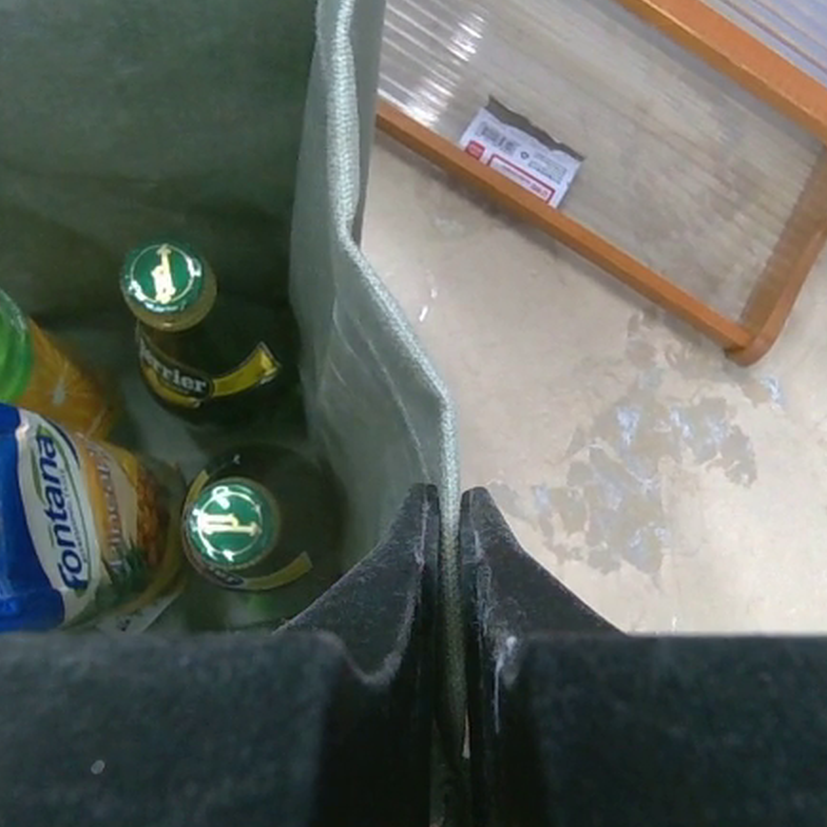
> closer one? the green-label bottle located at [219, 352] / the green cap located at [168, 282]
green cap
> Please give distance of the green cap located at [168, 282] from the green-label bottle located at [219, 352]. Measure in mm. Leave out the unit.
51
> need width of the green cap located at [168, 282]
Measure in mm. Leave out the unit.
28
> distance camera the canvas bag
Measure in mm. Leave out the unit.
224
